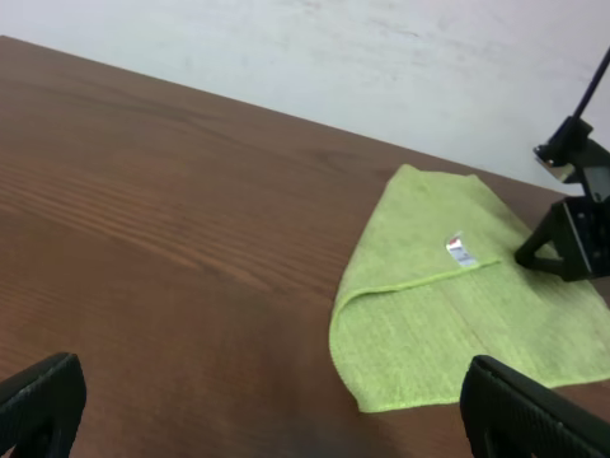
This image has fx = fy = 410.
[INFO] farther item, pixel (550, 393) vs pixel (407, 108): pixel (407, 108)
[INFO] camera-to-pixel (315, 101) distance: 0.629 m
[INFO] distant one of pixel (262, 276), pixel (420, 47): pixel (420, 47)
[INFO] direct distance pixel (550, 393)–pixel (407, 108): 0.580 m
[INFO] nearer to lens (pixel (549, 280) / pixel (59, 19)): pixel (549, 280)
